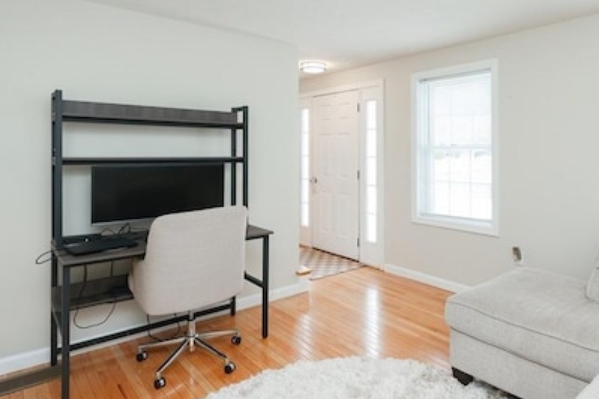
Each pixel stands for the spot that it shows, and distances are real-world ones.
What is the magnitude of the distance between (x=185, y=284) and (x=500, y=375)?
5.83 feet

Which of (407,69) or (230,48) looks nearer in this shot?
(230,48)

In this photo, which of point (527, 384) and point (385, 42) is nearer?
point (527, 384)

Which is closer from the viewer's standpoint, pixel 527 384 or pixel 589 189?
pixel 527 384

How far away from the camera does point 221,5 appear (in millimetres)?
3039

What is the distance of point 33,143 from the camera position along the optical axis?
2901mm

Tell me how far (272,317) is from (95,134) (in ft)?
6.03

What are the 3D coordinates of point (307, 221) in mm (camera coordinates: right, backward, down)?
(131, -6101, 298)

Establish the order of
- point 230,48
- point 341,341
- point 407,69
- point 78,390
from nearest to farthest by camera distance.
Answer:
point 78,390 → point 341,341 → point 230,48 → point 407,69

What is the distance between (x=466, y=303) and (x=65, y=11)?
3.00 m

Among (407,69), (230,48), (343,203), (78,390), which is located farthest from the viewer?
(343,203)

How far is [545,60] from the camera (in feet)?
10.8

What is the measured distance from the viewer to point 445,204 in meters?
4.29

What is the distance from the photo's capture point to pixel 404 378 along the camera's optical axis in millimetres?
2422

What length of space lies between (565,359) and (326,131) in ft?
13.6

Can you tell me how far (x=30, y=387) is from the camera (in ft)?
8.77

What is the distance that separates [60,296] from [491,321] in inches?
93.3

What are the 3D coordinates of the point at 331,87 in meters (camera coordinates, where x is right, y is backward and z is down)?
(0.41, -5.45, -1.38)

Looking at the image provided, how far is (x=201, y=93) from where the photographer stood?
3530mm

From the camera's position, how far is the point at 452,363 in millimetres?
2370

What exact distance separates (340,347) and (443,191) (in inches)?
81.5

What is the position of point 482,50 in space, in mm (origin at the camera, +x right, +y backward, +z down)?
(1627, -3753, -1321)

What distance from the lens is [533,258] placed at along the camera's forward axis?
3.44 metres
